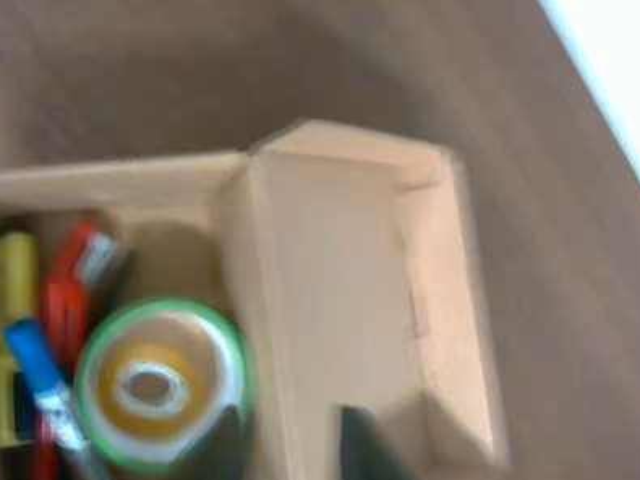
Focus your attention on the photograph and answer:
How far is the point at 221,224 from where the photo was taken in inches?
12.84

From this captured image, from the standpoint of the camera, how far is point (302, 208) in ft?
0.907

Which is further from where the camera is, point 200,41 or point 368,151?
point 200,41

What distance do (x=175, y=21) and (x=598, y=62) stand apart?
363 millimetres

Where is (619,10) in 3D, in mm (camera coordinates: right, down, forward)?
(241, -185, 431)

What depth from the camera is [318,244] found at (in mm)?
284

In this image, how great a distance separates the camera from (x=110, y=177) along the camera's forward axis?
0.810 feet

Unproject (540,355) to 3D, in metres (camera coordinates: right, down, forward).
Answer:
(0.175, 0.092, 0.428)

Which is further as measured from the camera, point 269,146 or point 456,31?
point 456,31

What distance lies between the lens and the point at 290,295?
0.262 m

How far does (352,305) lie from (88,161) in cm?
18.2

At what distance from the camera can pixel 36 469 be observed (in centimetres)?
26.9

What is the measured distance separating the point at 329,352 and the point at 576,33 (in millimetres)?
379

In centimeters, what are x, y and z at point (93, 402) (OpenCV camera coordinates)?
(-12.1, 8.7, 27.3)

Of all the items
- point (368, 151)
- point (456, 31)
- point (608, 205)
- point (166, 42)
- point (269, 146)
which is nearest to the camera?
point (269, 146)

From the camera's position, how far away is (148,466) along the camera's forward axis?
0.280m

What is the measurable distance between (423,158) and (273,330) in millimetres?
149

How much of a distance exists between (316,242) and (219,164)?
67mm

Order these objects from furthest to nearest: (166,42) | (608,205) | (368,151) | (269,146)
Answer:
(608,205), (166,42), (368,151), (269,146)

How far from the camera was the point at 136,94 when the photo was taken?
1.081ft

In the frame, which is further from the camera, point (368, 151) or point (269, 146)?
point (368, 151)

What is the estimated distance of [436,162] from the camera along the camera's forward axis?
33.3 centimetres

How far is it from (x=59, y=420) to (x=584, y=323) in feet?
1.314
